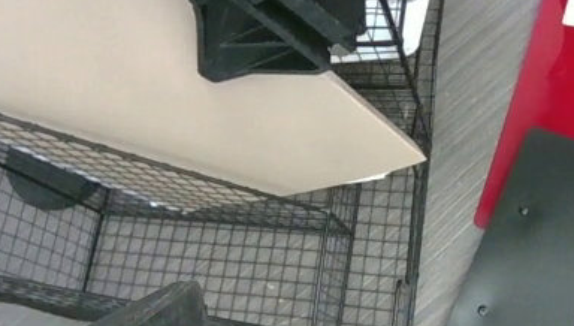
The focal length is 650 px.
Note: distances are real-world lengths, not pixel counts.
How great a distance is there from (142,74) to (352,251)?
252 millimetres

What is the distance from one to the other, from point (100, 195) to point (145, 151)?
20.4 cm

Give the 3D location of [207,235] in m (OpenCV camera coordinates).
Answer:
(-0.068, 0.065, 0.592)

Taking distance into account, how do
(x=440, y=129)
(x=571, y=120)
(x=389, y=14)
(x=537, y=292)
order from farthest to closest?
(x=440, y=129), (x=571, y=120), (x=537, y=292), (x=389, y=14)

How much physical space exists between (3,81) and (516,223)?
0.358m

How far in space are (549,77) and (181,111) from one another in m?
0.320

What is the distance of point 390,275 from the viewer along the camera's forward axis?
52.0 cm

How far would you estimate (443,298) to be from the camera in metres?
0.498

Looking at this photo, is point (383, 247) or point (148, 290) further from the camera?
point (148, 290)

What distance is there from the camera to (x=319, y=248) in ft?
1.803

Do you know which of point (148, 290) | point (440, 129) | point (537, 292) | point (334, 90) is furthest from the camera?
point (148, 290)

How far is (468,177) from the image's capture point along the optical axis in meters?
0.528

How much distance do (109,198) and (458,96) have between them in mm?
335

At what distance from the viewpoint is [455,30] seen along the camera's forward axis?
58.4cm

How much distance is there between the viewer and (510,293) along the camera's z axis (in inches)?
18.49

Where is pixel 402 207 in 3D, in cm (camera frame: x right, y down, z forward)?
(9.9, 3.7, 53.8)

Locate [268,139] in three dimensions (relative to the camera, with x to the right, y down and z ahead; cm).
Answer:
(-1.0, -1.4, 42.9)

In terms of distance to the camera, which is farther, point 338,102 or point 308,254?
point 308,254

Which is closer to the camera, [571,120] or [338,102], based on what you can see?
[338,102]

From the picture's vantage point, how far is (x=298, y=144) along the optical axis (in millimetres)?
433

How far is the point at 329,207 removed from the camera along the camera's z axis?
556 mm

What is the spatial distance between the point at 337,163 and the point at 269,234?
0.134 meters

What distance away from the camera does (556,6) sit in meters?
0.551
